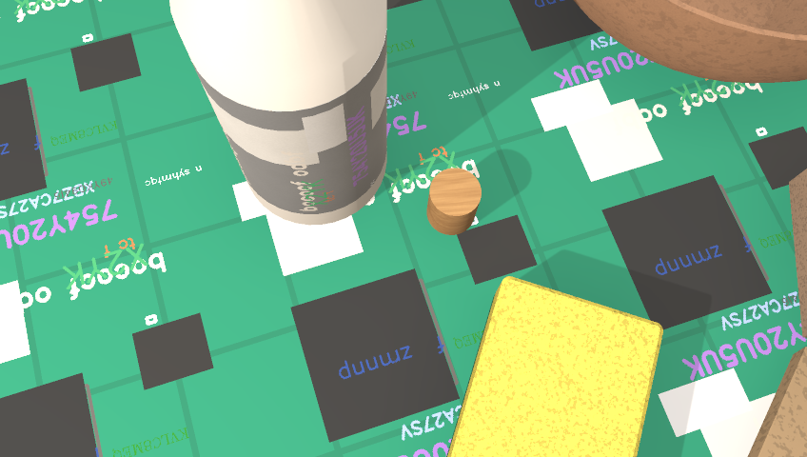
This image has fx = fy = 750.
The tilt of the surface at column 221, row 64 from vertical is 28°.
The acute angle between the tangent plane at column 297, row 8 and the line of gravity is 30°.
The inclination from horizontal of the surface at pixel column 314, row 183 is 90°.
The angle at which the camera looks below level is 71°.
